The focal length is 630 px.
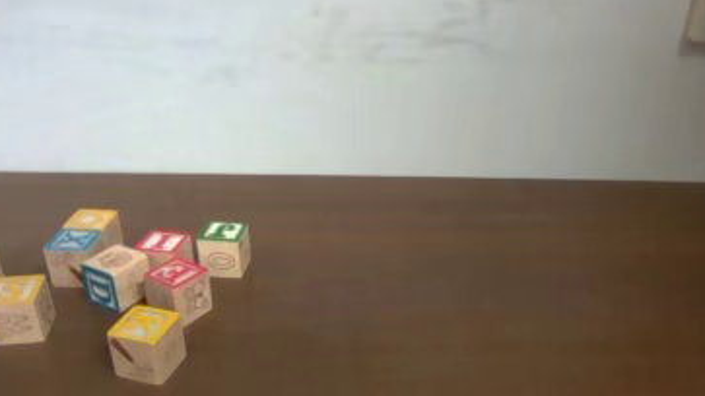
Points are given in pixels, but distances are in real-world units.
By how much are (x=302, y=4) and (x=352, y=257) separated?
23.1 cm

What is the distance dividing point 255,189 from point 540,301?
29.0 cm

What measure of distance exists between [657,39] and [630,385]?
0.36 metres

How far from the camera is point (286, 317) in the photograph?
41.6cm

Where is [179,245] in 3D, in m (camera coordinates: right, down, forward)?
(-0.119, 0.034, 0.439)

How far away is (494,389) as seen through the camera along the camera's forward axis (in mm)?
354

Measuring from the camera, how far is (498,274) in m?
0.47

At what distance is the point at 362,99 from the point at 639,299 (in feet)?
0.99

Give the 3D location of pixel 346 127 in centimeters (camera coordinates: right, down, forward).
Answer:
(-0.5, -6.7, 61.3)

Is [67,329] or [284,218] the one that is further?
[284,218]

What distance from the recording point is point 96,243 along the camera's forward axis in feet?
1.45

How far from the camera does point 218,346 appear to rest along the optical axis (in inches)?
15.23

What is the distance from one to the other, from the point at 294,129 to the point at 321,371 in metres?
0.30

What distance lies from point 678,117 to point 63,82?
23.05 inches

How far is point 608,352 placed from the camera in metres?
0.39

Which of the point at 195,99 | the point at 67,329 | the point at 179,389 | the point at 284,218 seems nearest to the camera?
the point at 179,389

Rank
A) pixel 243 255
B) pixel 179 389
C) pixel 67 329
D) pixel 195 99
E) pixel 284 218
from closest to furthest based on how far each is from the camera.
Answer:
pixel 179 389 < pixel 67 329 < pixel 243 255 < pixel 284 218 < pixel 195 99

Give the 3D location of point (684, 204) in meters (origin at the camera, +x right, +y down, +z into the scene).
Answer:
(0.319, 0.007, 0.592)

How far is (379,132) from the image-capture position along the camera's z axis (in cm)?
61.5

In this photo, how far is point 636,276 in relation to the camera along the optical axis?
1.544 ft

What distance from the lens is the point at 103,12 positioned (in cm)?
56.4

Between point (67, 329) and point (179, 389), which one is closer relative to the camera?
point (179, 389)

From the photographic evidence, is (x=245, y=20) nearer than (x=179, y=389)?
No
